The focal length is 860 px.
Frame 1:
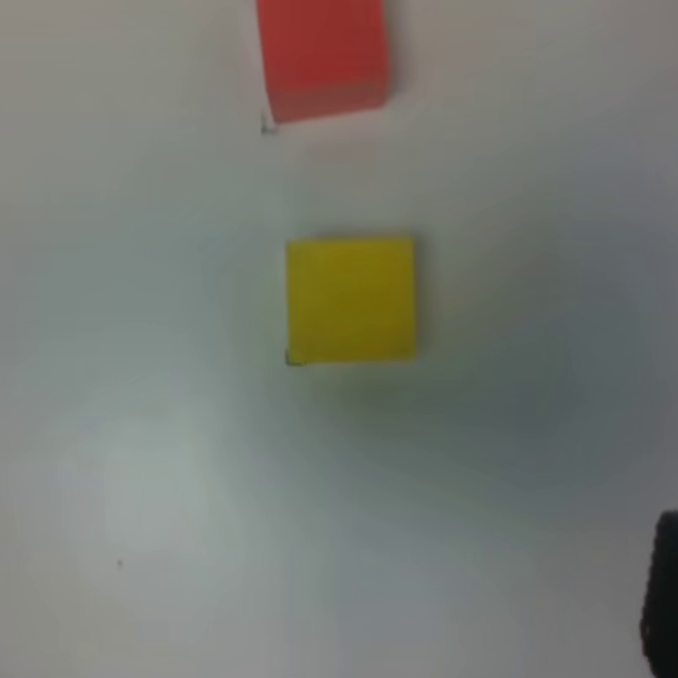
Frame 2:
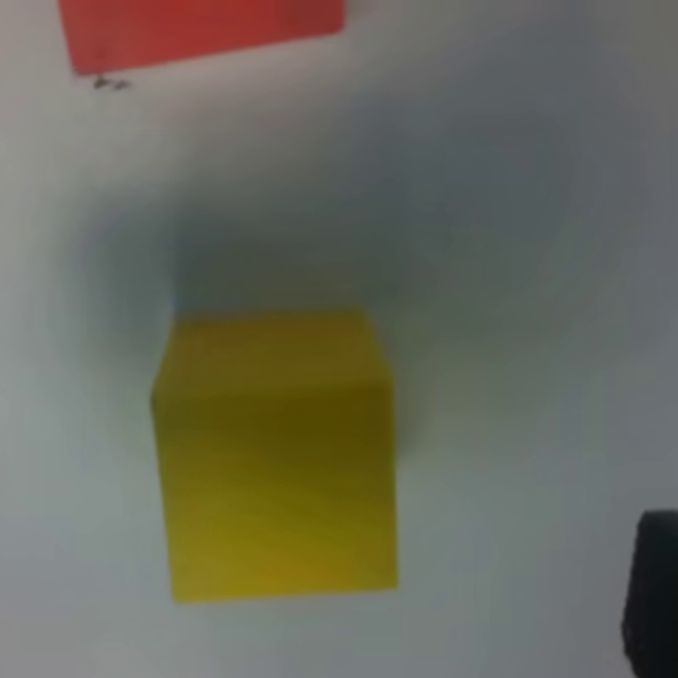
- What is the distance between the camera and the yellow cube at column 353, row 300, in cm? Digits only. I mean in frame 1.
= 27.3
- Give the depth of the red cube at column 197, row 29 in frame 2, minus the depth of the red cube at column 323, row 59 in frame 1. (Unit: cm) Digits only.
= -14.6
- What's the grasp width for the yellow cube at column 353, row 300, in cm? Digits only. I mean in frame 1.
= 4.1
